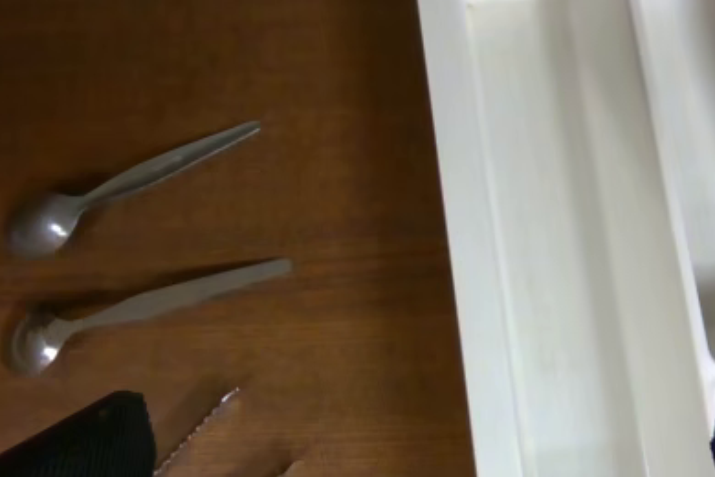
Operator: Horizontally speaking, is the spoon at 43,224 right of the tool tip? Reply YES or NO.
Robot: NO
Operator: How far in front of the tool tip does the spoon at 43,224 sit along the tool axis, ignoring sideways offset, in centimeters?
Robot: 17.2 centimeters
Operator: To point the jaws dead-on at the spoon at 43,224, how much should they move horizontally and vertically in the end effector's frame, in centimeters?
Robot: left by 18.3 centimeters, down by 5.4 centimeters
